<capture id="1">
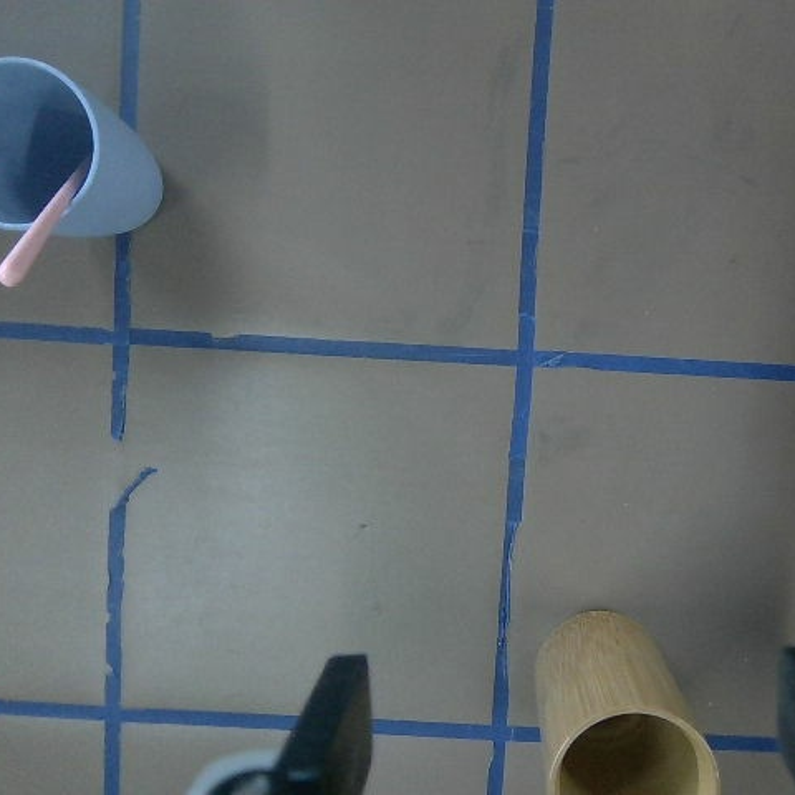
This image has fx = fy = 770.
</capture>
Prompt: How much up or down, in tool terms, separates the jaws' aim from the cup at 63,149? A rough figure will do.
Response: Shift 166 mm up to line up.

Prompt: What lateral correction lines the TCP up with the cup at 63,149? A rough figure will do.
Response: For the cup at 63,149: 266 mm to the left.

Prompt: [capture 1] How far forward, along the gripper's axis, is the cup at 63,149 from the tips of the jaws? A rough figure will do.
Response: Around 291 mm forward.

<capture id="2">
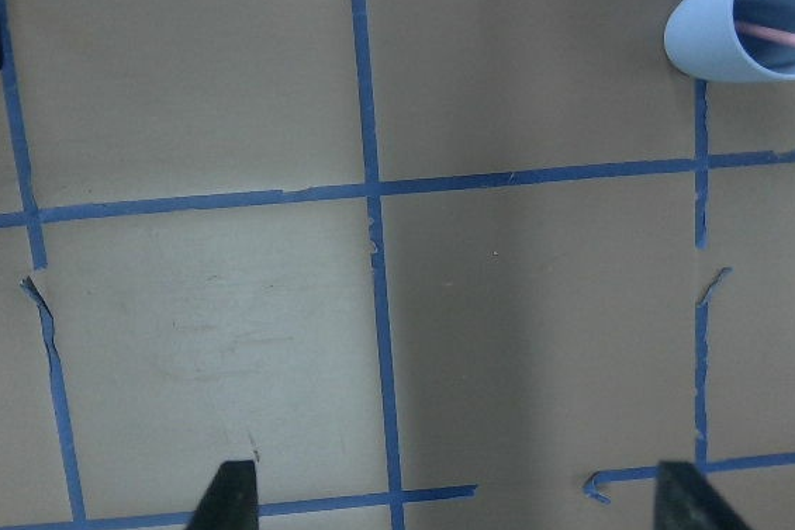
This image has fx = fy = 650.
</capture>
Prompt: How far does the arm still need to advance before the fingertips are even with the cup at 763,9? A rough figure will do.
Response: Around 294 mm forward.

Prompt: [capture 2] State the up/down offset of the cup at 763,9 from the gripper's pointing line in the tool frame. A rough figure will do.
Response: Looks like 180 mm up.

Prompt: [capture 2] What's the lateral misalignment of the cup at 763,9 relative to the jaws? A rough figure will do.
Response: I'd say 225 mm to the right.

